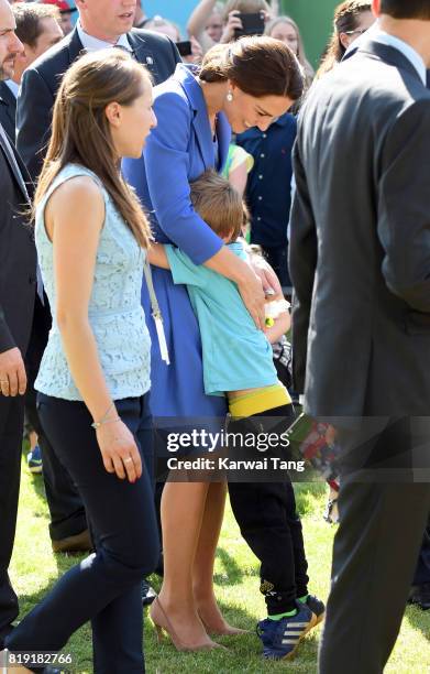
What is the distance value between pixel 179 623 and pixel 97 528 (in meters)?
1.76

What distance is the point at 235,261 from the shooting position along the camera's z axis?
7.54 meters

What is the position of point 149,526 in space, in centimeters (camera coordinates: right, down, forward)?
(-17, 47, 598)

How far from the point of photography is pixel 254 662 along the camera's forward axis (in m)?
7.48

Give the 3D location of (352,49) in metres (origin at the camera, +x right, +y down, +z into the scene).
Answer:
(0.35, -0.74, 6.16)

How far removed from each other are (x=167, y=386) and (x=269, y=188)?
6.77m

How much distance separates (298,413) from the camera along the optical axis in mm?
7668

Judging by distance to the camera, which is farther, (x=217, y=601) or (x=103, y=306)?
(x=217, y=601)

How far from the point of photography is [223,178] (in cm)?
780

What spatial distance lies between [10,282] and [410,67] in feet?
8.23

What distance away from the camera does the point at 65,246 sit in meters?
5.73

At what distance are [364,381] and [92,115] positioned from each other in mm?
1111

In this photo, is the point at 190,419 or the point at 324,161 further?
the point at 190,419

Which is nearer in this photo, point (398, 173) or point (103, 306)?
point (398, 173)

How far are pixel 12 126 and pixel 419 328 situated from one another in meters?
4.67

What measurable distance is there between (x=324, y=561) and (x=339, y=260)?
388 cm

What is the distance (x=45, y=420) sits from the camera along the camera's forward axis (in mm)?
6070

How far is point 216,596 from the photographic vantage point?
28.1ft

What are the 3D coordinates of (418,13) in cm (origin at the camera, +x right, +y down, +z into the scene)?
(45, -71, 530)

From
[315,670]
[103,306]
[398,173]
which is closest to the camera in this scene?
[398,173]

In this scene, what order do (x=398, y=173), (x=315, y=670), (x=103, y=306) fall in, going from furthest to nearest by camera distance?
(x=315, y=670) > (x=103, y=306) > (x=398, y=173)

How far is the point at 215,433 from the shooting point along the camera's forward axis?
299 inches

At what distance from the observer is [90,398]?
5797 mm
